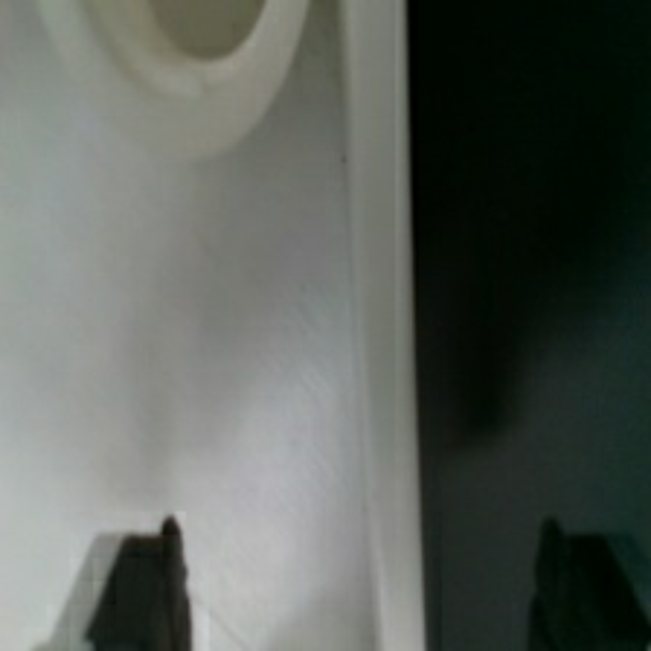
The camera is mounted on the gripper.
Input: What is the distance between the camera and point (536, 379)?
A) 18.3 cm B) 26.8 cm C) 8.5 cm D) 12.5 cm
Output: C
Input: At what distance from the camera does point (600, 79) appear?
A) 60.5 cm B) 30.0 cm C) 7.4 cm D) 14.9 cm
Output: C
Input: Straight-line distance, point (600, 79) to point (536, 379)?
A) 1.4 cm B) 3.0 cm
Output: B
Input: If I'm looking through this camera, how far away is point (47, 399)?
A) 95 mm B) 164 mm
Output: A
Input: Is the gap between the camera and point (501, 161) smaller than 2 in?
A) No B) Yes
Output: A
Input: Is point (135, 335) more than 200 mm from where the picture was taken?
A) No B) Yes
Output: A
